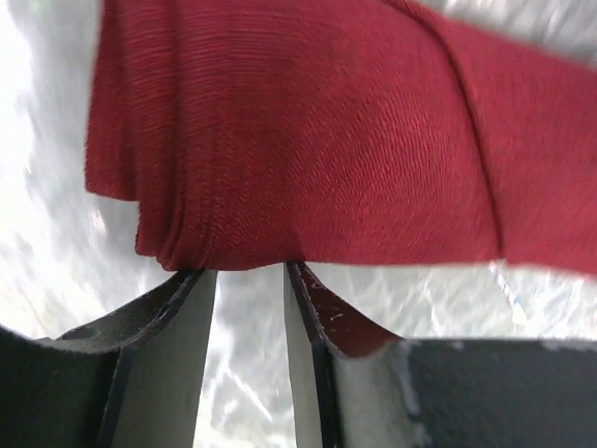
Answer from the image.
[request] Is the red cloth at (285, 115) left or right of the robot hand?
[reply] right
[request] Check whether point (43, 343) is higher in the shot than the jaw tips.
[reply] no
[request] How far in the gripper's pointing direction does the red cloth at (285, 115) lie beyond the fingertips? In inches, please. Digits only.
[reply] 0.6
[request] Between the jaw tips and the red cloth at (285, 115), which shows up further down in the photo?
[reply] the jaw tips
